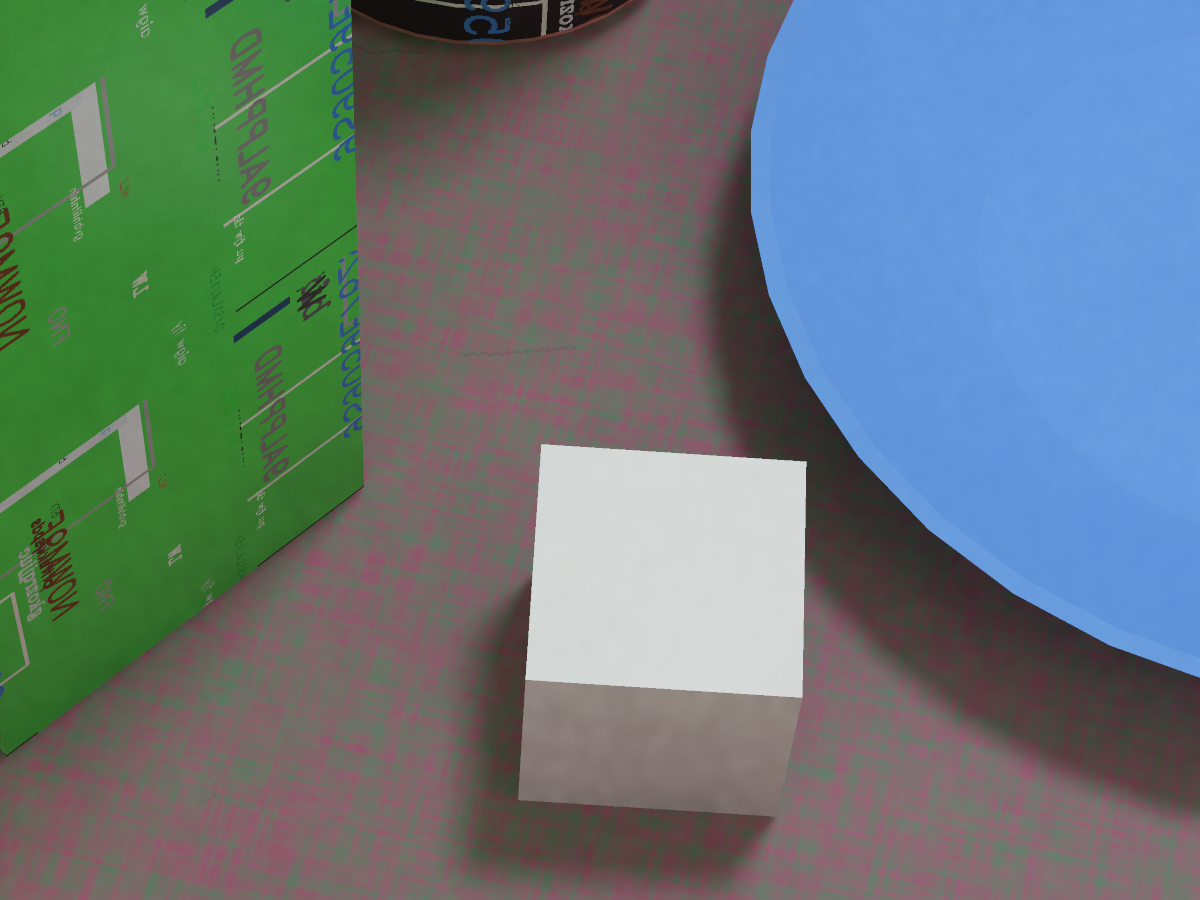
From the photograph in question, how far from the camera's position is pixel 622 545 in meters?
0.440

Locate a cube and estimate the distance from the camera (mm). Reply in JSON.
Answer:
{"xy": [664, 630], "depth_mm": 433}

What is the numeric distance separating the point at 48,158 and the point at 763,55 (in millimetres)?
193

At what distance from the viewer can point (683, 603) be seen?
0.436 metres

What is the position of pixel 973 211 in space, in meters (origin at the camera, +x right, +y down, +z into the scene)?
(0.059, -0.038, 0.512)

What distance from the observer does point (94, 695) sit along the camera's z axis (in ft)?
1.526

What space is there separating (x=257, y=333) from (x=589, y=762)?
7.6 centimetres

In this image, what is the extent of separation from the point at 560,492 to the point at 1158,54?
0.488 ft

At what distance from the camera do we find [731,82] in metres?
0.529

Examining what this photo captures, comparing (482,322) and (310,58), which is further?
(482,322)

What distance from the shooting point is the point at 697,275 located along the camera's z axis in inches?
20.03

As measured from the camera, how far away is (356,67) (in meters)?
0.527

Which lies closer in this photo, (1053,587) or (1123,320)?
(1053,587)

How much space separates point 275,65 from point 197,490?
0.081 m

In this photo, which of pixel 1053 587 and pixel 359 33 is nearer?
pixel 1053 587

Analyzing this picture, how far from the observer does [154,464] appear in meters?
0.431

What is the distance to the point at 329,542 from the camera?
0.480 m

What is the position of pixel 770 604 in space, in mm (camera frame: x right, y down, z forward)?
(23, 21, 436)
